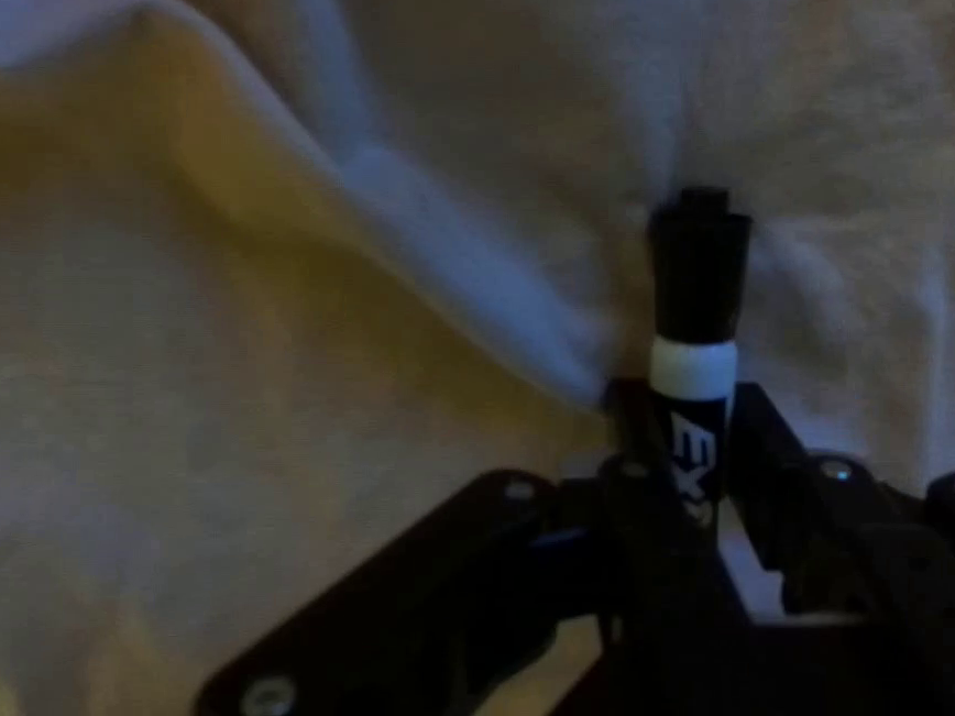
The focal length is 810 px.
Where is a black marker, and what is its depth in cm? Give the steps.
Position in the image: (696, 230)
Endpoints: (651, 353), (736, 362)
Size in pixels = √((736 − 651)² + (362 − 353)²) = 85 px
Real size ≈ 1.6 cm
Distance from the camera = focal length × real size / size in pixels = 810 × 1.6 / 85 = 15.2 cm
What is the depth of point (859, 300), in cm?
16.9
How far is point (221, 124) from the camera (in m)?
0.126
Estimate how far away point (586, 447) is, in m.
0.177
